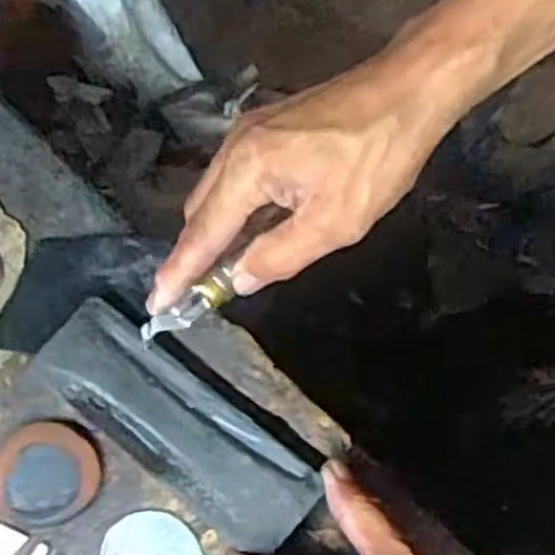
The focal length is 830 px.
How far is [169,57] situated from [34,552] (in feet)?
1.53

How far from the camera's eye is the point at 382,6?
59.84 inches

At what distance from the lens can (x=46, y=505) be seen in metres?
0.39

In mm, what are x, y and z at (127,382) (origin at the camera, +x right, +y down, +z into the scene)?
(-73, 52, 402)

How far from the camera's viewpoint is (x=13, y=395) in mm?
419

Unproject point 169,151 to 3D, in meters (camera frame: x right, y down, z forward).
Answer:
(-0.102, -0.115, 0.793)

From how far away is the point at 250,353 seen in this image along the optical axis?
418 millimetres

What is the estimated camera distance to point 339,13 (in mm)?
1501

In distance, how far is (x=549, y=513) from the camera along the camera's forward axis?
3.872 ft

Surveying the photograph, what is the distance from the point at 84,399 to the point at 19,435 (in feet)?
0.12

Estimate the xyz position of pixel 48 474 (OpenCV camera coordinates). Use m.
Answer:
(-0.112, 0.096, 0.396)

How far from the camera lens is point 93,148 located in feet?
2.47

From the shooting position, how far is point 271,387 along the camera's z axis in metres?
0.41

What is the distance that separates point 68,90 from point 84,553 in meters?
0.49

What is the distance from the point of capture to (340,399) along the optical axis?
1.21 meters

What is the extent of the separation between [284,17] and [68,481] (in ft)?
3.99
